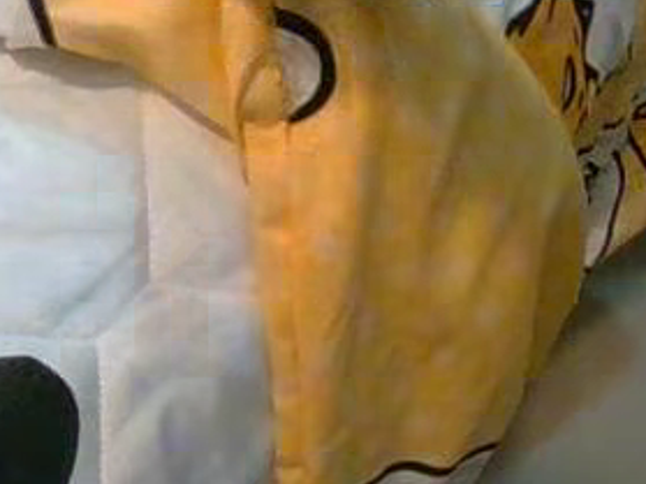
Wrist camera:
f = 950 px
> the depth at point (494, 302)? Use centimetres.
42.0
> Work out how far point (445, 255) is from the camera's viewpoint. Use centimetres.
39.5
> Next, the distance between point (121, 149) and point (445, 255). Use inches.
5.5
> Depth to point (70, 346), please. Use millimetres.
327
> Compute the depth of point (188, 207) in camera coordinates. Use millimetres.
371
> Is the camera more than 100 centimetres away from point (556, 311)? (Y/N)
N
